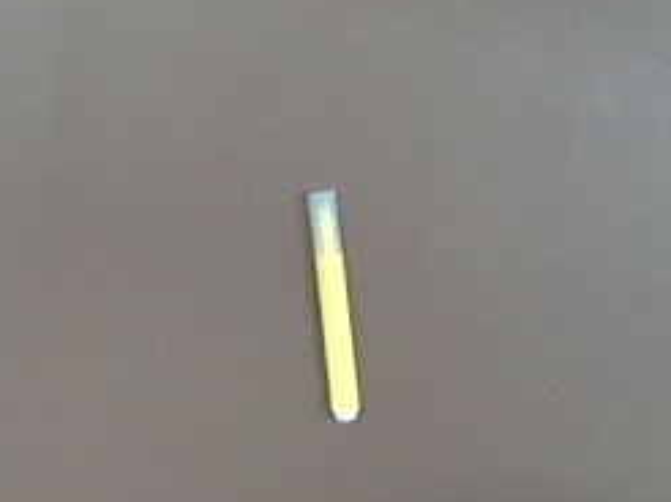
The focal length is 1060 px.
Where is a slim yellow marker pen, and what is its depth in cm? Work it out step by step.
Location: (323, 205)
Opposite edges: (321, 191), (347, 421)
Size in the image = sqrt((347 - 321)^2 + (421 - 191)^2) = 231 px
Actual size: about 13.4 cm
Distance from the camera = focal length * actual size / size in the image = 1060 * 13.4 / 231 = 61.5 cm
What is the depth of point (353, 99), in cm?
58.7
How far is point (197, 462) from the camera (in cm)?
62.6
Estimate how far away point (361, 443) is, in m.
0.624
